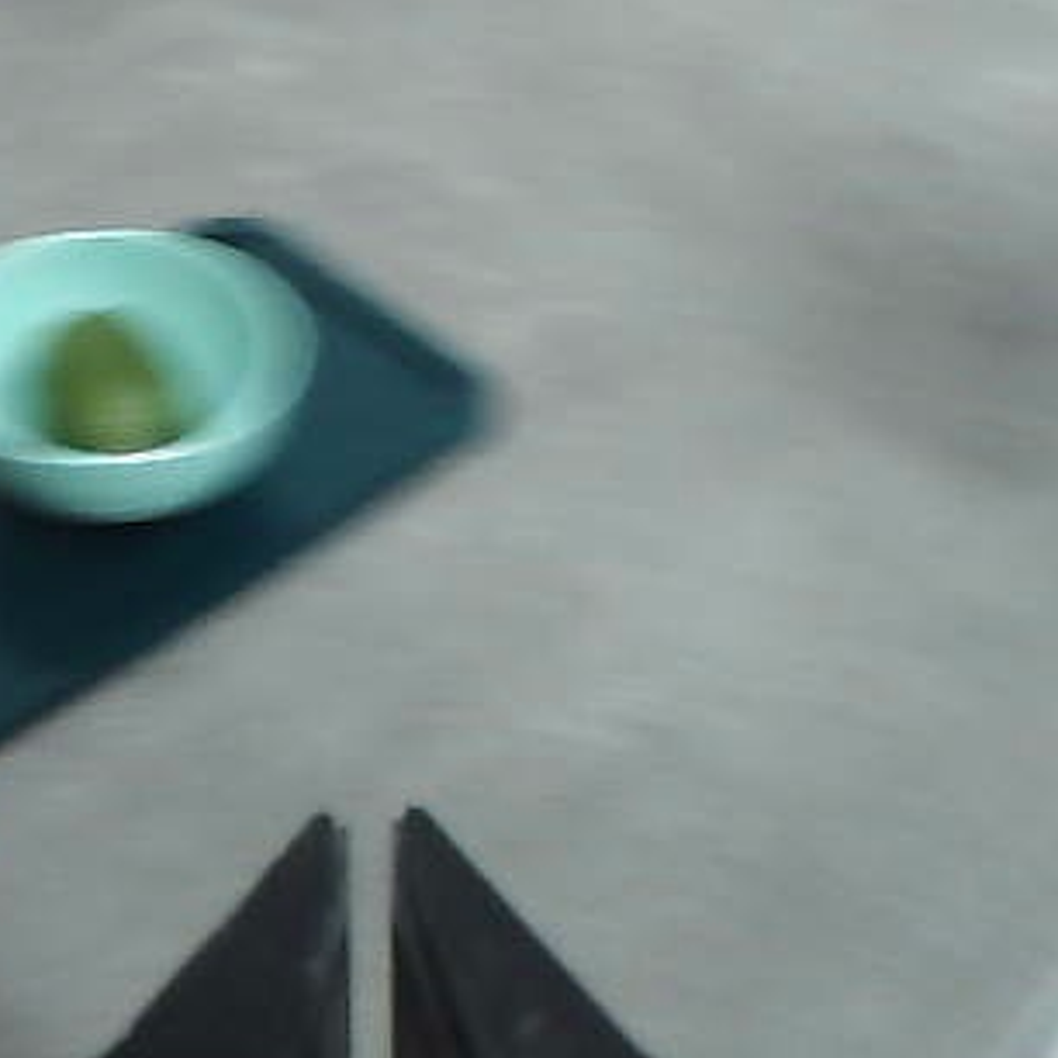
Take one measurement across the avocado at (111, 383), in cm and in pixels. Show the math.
Actual size ≈ 4.0 cm
Opposite edges: (45, 400), (159, 371)
Size in the image = √((159 - 45)² + (400 - 371)²) = 118 px
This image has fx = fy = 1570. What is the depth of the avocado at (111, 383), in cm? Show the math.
Depth = focal length × actual size / size in the image = 1570 × 4.0 / 118 = 53.2 cm
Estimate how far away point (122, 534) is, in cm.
54.6
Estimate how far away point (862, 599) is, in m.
0.54
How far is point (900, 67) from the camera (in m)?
0.81
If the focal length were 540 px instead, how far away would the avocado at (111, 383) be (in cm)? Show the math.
Depth = focal length × actual size / size in the image = 540 × 4.0 / 118 = 18.3 cm
